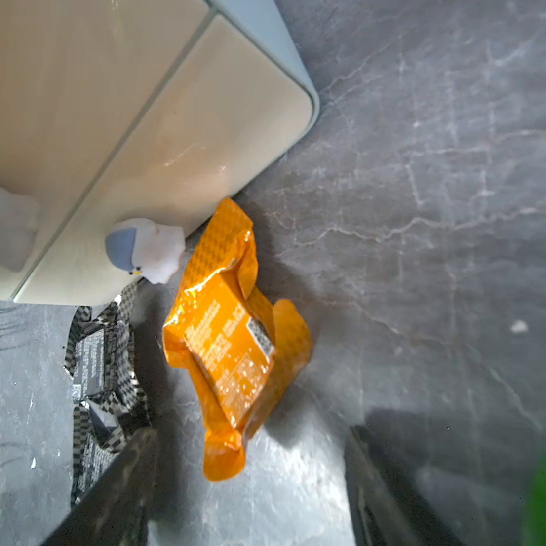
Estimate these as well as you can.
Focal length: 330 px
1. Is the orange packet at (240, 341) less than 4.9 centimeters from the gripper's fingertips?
Yes
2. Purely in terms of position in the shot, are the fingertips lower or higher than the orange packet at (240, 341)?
Lower
